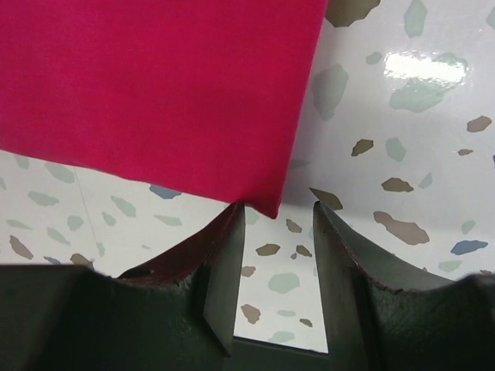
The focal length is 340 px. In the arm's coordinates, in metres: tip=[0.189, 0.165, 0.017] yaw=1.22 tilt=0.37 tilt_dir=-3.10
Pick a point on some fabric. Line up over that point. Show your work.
Fabric: at (158, 70)
Where the gripper would land: (279, 203)
Offset right in the picture ≈ -0.044 m
Offset up in the picture ≈ 0.059 m
Picture right, in the arm's axes = (cos(yaw), sin(yaw)) = (cos(1.22), sin(1.22)) = (0.344, 0.939)
Picture up, in the arm's axes = (-sin(yaw), cos(yaw)) = (-0.939, 0.344)
Move = offset right × picture right + offset up × picture up = -0.044 × (0.344, 0.939) + 0.059 × (-0.939, 0.344) = (-0.071, -0.021) m
Goal = tip + move = (0.189, 0.165) + (-0.071, -0.021) = (0.118, 0.144) m
Distance to move = √((-0.071)² + (-0.021)²) = 0.074 m
Lined up before moving (within 0.02 m)? 0.074 ≥ 0.02, so no
